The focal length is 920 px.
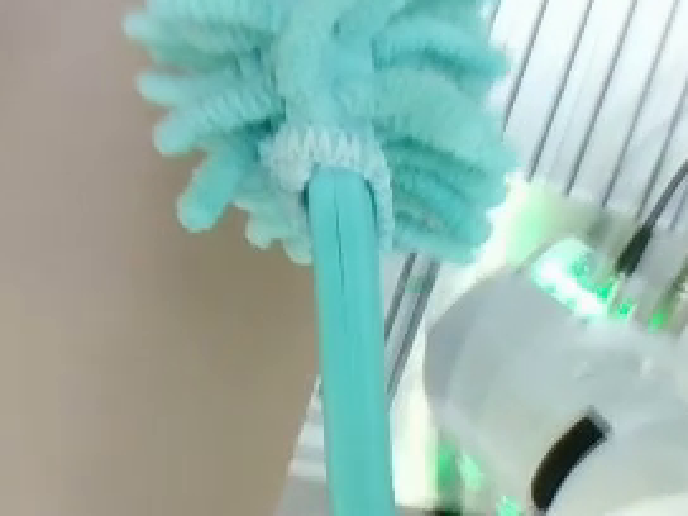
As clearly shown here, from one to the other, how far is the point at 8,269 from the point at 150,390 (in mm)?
92

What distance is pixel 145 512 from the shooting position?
0.461 m

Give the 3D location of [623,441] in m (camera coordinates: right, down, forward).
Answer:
(0.134, 0.085, 0.420)

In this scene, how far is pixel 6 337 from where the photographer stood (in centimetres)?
41.9

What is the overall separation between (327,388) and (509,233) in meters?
0.476

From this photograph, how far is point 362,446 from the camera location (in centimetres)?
12.7

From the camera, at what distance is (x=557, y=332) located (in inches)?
20.62

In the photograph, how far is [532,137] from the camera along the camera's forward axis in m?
0.584

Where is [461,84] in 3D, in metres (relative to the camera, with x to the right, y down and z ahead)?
(0.020, -0.030, 0.155)

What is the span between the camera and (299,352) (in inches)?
17.78

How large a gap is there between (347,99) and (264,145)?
0.049ft

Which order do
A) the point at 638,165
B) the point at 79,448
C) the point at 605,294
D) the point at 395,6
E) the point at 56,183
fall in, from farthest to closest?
1. the point at 638,165
2. the point at 605,294
3. the point at 79,448
4. the point at 56,183
5. the point at 395,6

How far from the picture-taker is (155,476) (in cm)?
45.6

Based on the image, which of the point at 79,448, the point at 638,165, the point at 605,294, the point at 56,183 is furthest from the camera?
the point at 638,165

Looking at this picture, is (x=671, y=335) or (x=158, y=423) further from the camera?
(x=671, y=335)

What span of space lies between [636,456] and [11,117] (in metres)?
0.323

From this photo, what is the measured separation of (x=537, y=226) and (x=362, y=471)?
0.487 m

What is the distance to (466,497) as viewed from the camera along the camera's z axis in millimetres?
624

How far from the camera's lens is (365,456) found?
126 millimetres

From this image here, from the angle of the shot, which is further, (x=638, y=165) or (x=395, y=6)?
(x=638, y=165)

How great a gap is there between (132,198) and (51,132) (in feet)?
0.157

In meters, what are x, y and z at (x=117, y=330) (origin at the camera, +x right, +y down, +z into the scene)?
(-0.108, 0.033, 0.429)

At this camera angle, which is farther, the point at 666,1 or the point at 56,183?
the point at 666,1
